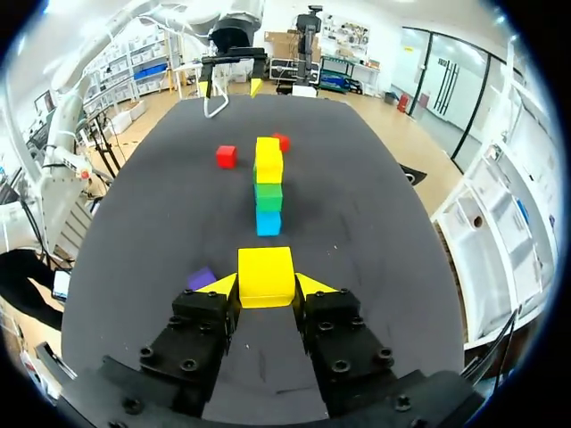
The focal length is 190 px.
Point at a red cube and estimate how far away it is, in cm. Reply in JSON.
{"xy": [227, 153], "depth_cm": 32.0}
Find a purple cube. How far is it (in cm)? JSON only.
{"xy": [201, 278], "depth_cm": 17.8}
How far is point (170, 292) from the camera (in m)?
0.190
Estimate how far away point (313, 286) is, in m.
0.087
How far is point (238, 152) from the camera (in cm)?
36.6
